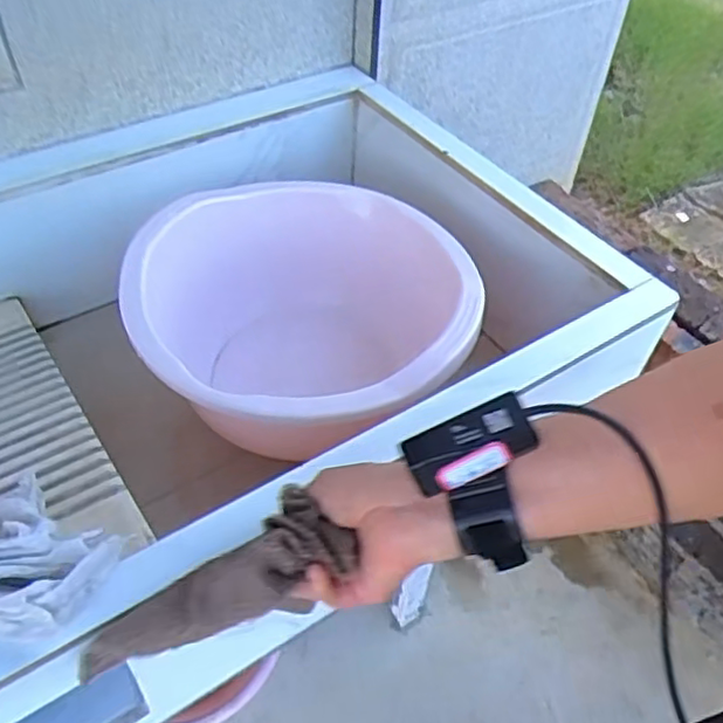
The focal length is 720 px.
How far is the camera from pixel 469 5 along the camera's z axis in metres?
0.98

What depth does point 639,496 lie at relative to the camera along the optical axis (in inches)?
14.95

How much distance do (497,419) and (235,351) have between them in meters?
0.57

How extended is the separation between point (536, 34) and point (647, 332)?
0.61m

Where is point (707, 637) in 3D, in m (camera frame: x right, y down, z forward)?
(0.587, 0.468, 1.218)

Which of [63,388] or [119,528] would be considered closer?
[119,528]

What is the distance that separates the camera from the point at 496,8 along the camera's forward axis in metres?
1.01

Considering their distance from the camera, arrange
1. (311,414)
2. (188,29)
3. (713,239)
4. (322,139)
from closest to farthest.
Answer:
(311,414)
(188,29)
(322,139)
(713,239)

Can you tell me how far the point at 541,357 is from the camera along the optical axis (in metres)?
0.62

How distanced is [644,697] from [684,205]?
6.353ft

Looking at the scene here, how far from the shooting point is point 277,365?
0.91 metres

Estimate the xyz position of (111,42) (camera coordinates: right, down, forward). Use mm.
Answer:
(-273, -348, 782)

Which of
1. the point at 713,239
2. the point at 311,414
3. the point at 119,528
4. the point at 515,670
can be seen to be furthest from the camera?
the point at 713,239

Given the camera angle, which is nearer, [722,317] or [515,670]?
[722,317]

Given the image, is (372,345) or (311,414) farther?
(372,345)

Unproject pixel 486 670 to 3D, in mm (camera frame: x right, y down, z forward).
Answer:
(208, 518, 1199)

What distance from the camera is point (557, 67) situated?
1.15 meters

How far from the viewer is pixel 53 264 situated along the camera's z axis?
0.83m

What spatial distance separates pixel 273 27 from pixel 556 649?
1.07 meters

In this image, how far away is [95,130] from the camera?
0.83 meters

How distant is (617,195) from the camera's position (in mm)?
2625

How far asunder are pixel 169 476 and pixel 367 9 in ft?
2.10

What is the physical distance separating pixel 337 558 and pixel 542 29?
3.082 ft
